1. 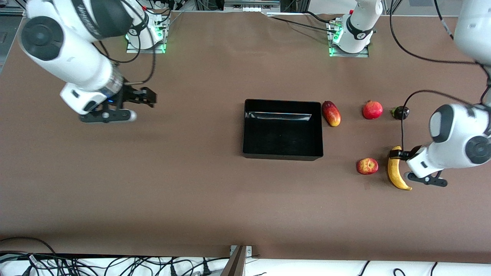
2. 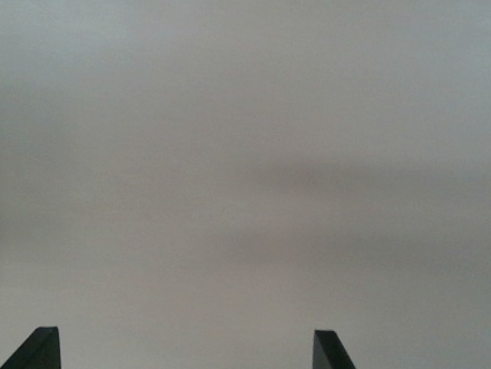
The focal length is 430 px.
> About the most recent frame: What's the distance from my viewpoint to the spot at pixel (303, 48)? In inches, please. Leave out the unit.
18.7
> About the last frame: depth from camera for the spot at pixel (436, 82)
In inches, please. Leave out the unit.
19.3
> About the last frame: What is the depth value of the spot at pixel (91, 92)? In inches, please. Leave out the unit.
18.9
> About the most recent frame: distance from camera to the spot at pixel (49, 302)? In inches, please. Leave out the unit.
21.4
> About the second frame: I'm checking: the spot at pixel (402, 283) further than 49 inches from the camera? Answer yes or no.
no
